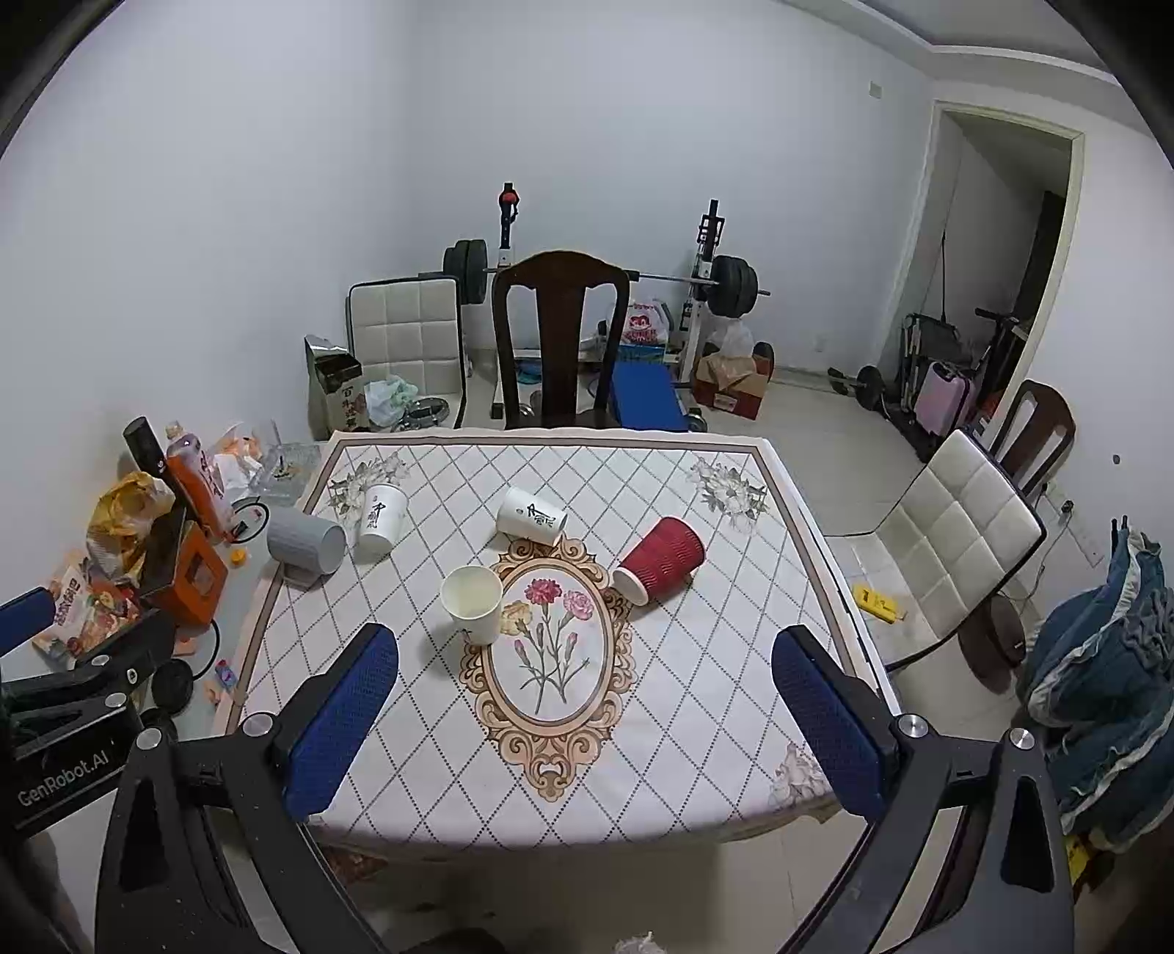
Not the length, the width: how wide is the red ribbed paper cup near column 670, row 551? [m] approx. 0.081 m
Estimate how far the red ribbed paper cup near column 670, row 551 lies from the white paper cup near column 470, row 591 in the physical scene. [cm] approx. 26.3 cm
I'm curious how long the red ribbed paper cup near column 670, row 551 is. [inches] approx. 5.1 in
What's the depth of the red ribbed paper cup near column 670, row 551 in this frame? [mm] approx. 592 mm
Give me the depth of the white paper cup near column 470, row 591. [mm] approx. 522 mm
